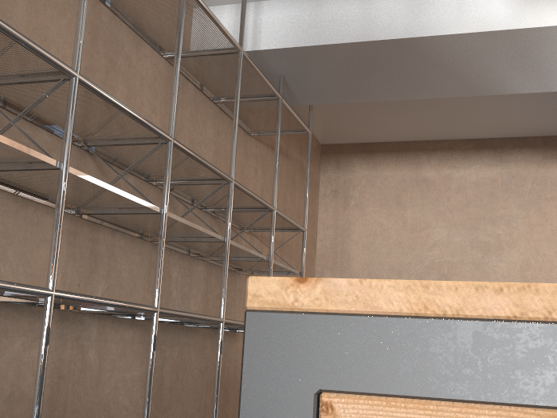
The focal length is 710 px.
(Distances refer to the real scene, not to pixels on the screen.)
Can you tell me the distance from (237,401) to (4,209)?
2.19m

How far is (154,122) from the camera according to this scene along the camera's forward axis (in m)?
3.05

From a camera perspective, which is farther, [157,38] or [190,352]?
[190,352]

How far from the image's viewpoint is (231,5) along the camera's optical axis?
11.1ft

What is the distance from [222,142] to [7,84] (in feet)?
6.23

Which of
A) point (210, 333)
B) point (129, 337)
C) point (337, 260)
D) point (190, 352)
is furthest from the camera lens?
point (337, 260)

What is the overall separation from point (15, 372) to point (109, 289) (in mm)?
582

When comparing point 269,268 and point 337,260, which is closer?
point 269,268

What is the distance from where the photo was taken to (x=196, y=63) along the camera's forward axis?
321cm

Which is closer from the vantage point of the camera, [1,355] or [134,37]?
[1,355]

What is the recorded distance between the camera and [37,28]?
2297mm

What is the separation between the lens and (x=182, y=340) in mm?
3282

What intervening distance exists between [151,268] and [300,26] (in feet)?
4.21

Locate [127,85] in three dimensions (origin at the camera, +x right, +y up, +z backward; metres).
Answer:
(-0.60, 0.49, -2.83)

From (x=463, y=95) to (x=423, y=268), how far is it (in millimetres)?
1942

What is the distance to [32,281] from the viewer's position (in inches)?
88.6

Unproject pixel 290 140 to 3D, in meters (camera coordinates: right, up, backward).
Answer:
(0.08, 0.48, -4.96)

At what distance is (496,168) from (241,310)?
2.42 meters

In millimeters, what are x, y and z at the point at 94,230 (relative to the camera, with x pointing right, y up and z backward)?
(-677, -78, -2594)

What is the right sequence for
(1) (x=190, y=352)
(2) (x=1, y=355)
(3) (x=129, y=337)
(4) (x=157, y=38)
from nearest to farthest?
(2) (x=1, y=355) → (3) (x=129, y=337) → (4) (x=157, y=38) → (1) (x=190, y=352)

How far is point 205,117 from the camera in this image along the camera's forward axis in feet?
11.7

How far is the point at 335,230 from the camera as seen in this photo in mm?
5597

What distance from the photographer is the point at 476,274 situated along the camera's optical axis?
5.20 metres
